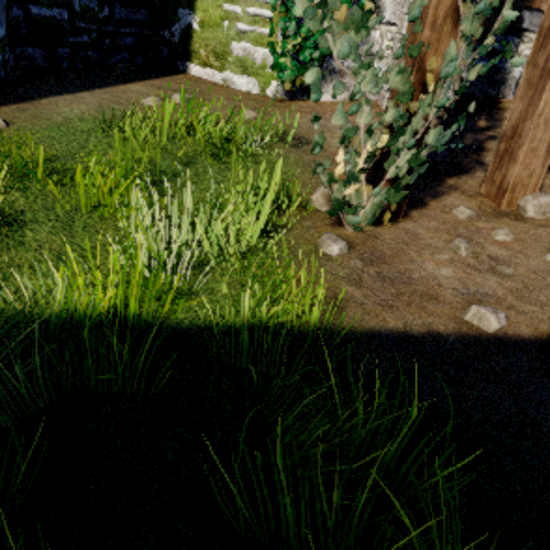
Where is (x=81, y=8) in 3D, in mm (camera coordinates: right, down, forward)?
(-2448, -3385, 7237)

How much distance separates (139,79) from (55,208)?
3997 mm

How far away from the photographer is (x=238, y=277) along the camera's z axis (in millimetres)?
3684

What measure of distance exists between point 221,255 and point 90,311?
3.93ft

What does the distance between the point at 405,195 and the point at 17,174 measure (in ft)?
9.48

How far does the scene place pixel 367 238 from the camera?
4.51 m

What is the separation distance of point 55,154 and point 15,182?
658mm

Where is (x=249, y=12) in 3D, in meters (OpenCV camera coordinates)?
(-0.33, -3.38, 7.38)

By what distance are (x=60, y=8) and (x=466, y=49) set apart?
524cm

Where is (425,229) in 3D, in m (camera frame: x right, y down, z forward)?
(1.20, -0.39, 4.81)

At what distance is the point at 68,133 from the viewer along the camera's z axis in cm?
529

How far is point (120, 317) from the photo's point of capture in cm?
313

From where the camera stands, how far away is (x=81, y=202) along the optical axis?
157 inches

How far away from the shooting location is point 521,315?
3.88 meters

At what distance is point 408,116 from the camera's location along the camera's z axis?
13.9 ft

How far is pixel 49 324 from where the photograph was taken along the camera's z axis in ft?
9.03

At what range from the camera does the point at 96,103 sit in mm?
6217

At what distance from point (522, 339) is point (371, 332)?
3.13 feet
